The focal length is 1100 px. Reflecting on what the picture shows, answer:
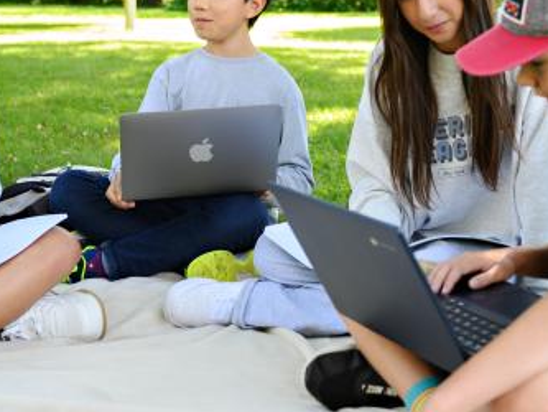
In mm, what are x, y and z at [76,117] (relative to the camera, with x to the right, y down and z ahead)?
(-1230, -548, 6815)

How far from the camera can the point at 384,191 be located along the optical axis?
3088 millimetres

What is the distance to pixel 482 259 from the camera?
2.48 meters

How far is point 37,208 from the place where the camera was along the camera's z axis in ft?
13.4

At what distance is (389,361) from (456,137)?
99cm

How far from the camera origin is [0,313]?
2958mm

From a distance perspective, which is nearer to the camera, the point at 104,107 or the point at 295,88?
the point at 295,88

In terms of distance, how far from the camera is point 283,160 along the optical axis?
3.92 m

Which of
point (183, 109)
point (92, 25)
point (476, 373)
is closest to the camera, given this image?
point (476, 373)

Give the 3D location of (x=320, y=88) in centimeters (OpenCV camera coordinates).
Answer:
(36, -91, 847)

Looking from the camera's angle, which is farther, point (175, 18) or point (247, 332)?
point (175, 18)

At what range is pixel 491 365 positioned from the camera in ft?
6.08

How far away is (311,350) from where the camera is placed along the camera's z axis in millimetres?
2956

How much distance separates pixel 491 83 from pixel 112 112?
4.42m

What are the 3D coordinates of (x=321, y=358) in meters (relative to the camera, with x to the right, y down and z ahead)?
(0.11, 0.35, 2.58)

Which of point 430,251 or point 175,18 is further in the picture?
point 175,18

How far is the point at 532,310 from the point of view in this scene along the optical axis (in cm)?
189

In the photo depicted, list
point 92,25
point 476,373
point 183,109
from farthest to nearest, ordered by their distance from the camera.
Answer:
point 92,25, point 183,109, point 476,373

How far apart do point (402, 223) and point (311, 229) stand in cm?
101

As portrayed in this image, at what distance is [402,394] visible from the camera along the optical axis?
7.51 feet

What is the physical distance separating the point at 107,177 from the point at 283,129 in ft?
2.23

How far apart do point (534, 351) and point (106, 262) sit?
6.93ft

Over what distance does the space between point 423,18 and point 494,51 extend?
851mm
